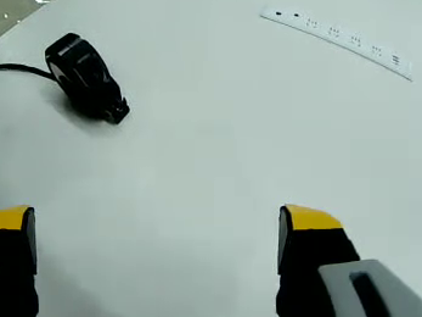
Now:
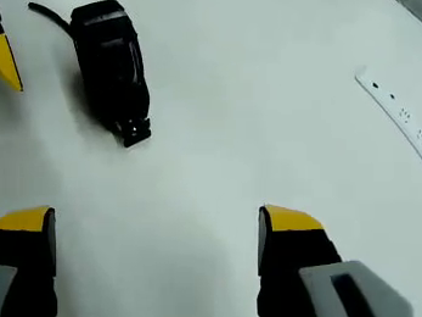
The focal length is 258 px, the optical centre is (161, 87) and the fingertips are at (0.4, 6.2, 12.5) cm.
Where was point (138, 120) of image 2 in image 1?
[117, 102]
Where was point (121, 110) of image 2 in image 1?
[104, 101]
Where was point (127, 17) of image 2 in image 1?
[84, 40]
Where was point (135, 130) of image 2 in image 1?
[119, 109]
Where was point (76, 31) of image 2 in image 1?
[55, 61]
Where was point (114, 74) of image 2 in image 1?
[92, 78]
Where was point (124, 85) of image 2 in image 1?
[99, 85]
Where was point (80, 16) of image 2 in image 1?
[53, 51]
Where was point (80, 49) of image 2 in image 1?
[64, 72]
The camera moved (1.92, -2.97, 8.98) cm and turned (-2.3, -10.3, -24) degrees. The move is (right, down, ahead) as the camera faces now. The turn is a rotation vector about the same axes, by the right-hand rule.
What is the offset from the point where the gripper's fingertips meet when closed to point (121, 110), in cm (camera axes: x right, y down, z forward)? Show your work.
In image 1: (104, 101)
Lens distortion: small
Corrected for the turn = (104, 101) rotated by (2.3, 10.3, 24) degrees = (151, 76)
Parallax in y = 76 - 110 = -34 px
Pixels from centre = 76 - 87 = -11 px
Depth = (focal length * move down - pixels from centre * move ahead) / parallax = (258 * (-2.97) - (-11) * 8.98) / (-34) = (-766.26 - (-98.78)) / (-34) = -667.48 / (-34) = 19.6 cm
Right of the camera = (x - centre x) * depth / focal length = (121 - 161) * 19.6 / 258 = -3.0 cm
Down from the camera = (y - centre y) * depth / focal length = (110 - 87) * 19.6 / 258 = 1.7 cm
Offset = (right, down, depth) - fingertips = (-3.0, 1.7, 19.6) - (0.4, 6.2, 12.5) = (-3.4, -4.5, 7.1) cm
Would the fingertips close on that exact spot? no
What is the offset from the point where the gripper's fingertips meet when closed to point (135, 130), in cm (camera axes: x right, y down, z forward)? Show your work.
In image 1: (119, 109)
Lens distortion: small
Corrected for the turn = (119, 109) rotated by (2.3, 10.3, 24) degrees = (161, 89)
Parallax in y = 89 - 130 = -41 px
Pixels from centre = 89 - 87 = 2 px
Depth = (focal length * move down - pixels from centre * move ahead) / parallax = (258 * (-2.97) - 2 * 8.98) / (-41) = (-766.26 - 17.96) / (-41) = -784.22 / (-41) = 19.1 cm
Right of the camera = (x - centre x) * depth / focal length = (135 - 161) * 19.1 / 258 = -1.9 cm
Down from the camera = (y - centre y) * depth / focal length = (130 - 87) * 19.1 / 258 = 3.2 cm
Offset = (right, down, depth) - fingertips = (-1.9, 3.2, 19.1) - (0.4, 6.2, 12.5) = (-2.3, -3.0, 6.6) cm
Would the fingertips close on that exact spot? no
